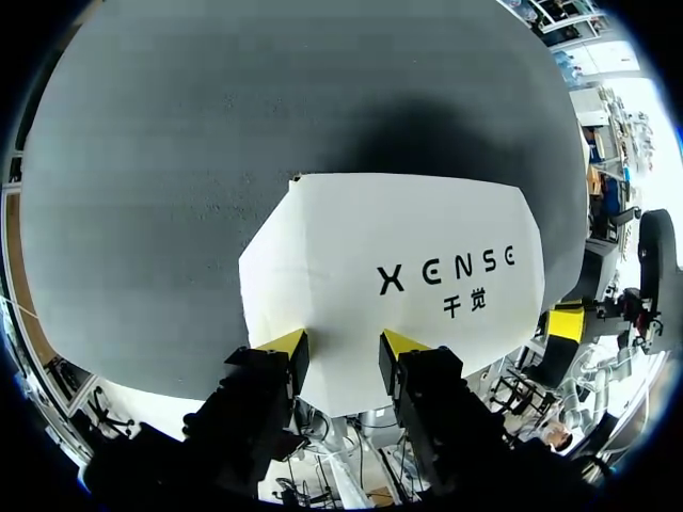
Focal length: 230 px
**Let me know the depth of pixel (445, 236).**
12.2 cm

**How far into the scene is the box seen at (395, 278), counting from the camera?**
11.2 cm

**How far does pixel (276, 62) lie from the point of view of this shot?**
12.6 cm

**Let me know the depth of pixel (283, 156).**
14.5 cm

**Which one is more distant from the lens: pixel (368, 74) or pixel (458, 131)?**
pixel (458, 131)

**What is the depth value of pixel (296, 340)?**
9.4 cm

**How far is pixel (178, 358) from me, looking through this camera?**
14.8 cm

